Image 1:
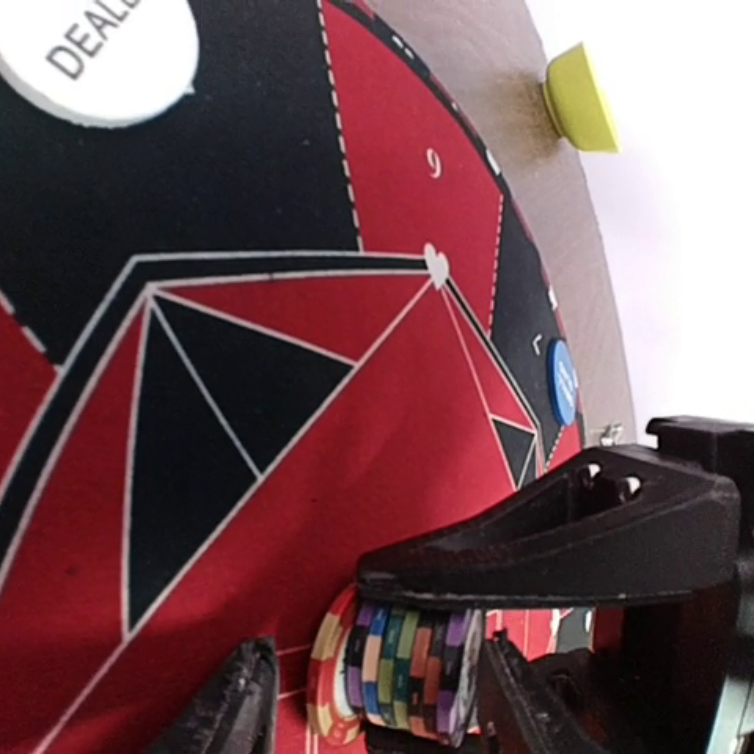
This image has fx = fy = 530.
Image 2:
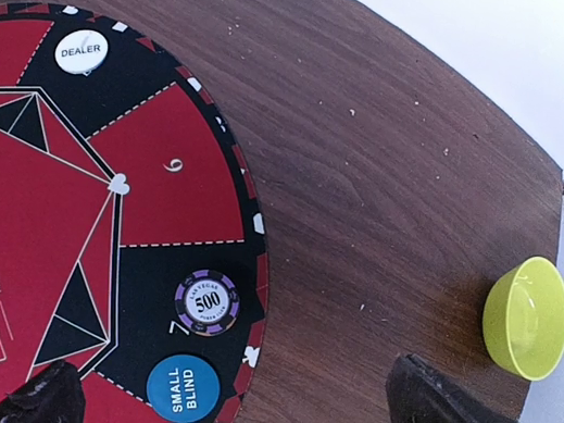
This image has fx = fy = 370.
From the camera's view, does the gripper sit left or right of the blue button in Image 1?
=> left
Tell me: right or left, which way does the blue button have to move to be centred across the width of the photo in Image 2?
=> right
